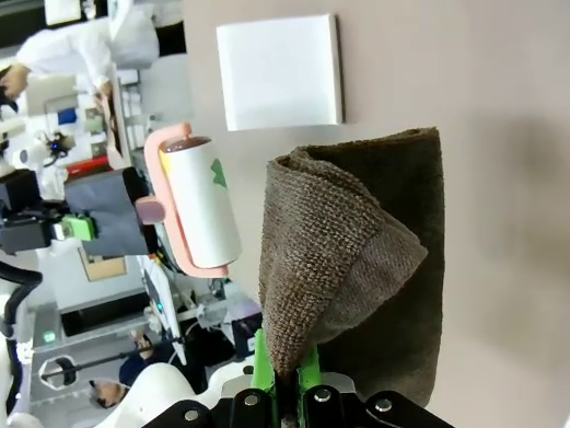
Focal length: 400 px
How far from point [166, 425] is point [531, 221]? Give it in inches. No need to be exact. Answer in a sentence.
The vector from point [531, 221] to point [166, 425] has a length of 10 inches.
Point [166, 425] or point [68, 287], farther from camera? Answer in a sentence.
Of point [166, 425] and point [68, 287], the one with the larger depth is point [68, 287].
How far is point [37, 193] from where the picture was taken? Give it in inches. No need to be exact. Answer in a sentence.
Point [37, 193] appears at a camera distance of 16 inches.
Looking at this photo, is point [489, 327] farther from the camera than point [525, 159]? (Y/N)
Y
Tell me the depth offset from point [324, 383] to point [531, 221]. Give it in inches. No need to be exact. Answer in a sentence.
Relative to the camera, point [531, 221] is deeper than point [324, 383] by 5 inches.
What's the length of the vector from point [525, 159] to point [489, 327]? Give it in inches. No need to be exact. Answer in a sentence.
The estimated distance from point [489, 327] to point [525, 159] is 5 inches.
